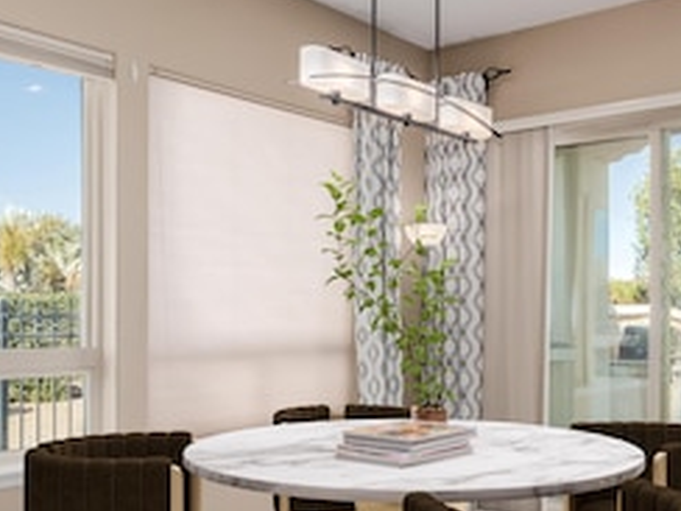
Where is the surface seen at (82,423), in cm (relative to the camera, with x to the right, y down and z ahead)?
(-110, 72, 385)

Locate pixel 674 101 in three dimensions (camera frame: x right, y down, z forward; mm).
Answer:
(1729, -786, 4648)

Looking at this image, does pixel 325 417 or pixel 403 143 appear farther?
pixel 403 143

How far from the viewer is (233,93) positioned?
4.42 metres

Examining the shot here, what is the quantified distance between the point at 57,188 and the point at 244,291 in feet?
3.39

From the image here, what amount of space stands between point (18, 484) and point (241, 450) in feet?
4.61

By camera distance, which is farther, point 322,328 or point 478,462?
point 322,328

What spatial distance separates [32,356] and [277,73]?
191cm

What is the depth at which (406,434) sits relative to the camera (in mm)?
2496

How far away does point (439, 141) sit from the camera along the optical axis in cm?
551

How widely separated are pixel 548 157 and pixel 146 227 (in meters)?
2.42

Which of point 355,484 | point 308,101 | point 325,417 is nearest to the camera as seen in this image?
point 355,484

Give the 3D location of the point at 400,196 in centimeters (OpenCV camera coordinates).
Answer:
(36, -34, 532)

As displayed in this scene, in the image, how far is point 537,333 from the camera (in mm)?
5176

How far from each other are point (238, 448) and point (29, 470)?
58cm

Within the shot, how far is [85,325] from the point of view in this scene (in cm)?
386

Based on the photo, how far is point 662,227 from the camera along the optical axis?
15.8 feet

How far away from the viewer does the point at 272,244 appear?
4.61 metres

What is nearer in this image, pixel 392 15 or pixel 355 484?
pixel 355 484

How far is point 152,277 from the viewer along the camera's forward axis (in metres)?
4.00

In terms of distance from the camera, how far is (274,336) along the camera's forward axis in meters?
4.59

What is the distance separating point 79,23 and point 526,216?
270cm

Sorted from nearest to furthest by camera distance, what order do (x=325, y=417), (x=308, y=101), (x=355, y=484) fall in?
(x=355, y=484), (x=325, y=417), (x=308, y=101)
